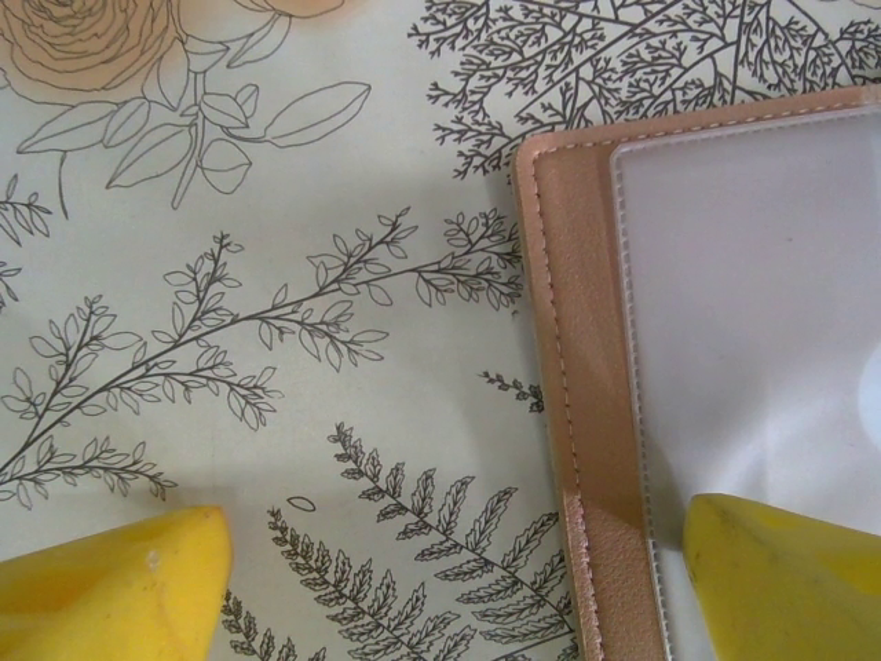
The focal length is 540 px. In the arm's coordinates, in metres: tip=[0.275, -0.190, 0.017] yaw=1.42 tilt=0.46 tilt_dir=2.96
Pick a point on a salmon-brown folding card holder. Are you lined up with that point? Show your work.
Salmon-brown folding card holder: at (702, 244)
Going straight down, the gripper lands at: (455, 520)
Gap right in the image ≈ 0.045 m
Gap up in the image ≈ 0.048 m
Image right, in the arm's axes = (cos(yaw), sin(yaw)) = (cos(1.42), sin(1.42)) = (0.150, 0.989)
Image up, in the arm's axes = (-sin(yaw), cos(yaw)) = (-0.989, 0.150)
Move = gap right · image right + gap up · image up = 0.045 · (0.150, 0.989) + 0.048 · (-0.989, 0.150) = (-0.041, 0.052) m
New position = tip + move = (0.275, -0.190) + (-0.041, 0.052) = (0.234, -0.138) m
Distance to move = √((-0.041)² + 0.052²) = 0.066 m
Lined up (within 0.02 m)? 0.066 ≥ 0.02, so no
